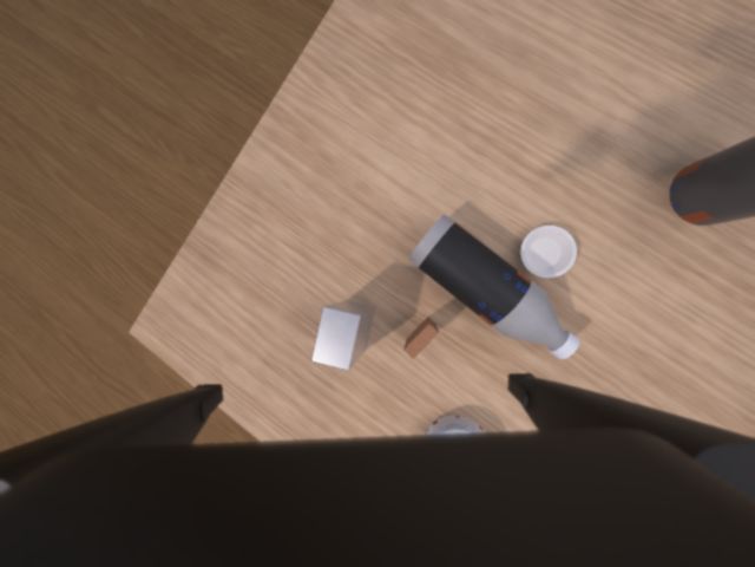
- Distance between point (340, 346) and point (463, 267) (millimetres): 153
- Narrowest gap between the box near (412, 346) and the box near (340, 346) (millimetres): 49
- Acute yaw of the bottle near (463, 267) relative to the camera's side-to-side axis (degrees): 39
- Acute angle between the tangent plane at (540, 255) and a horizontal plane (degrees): 0
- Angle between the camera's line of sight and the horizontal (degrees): 82
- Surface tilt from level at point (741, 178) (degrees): 90
